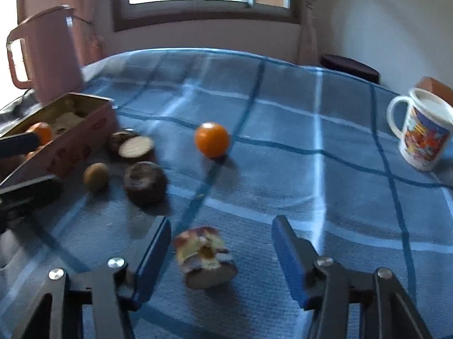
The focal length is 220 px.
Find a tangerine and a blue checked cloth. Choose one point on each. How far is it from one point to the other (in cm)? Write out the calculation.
Tangerine: pixel (210, 137), depth ≈ 21.5 cm
Blue checked cloth: pixel (314, 155), depth ≈ 22.6 cm
Difference across the image ≈ 11.7 cm
Depth difference = 22.6 - 21.5 = 1.1 cm
Total distance = sqrt(difference across the image^2 + depth difference^2) = sqrt(11.7^2 + 1.1^2) = 11.8 cm
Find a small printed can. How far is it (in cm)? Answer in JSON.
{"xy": [206, 263], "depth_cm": 11.0}
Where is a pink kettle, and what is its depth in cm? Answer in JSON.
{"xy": [55, 56], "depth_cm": 32.1}
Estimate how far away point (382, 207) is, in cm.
17.2
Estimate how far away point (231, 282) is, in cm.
12.8
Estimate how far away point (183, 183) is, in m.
0.198
